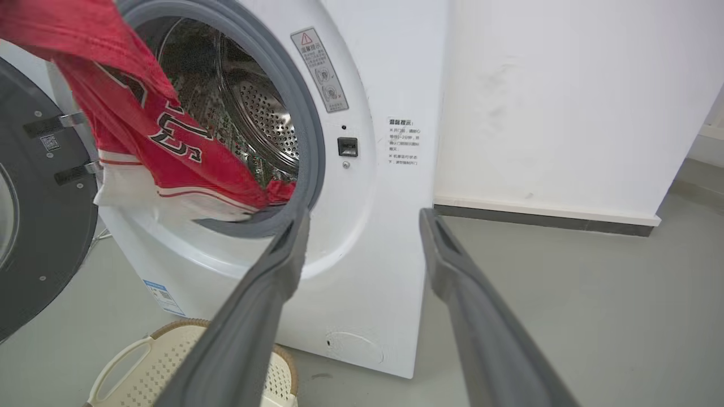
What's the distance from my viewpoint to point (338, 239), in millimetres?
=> roughly 396 mm
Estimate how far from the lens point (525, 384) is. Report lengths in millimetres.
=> roughly 52 mm
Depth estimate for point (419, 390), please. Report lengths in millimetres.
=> roughly 528 mm
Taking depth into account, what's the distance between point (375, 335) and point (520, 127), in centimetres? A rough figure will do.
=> roughly 69 cm
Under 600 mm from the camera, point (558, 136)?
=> no
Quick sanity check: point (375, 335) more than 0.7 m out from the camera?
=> no
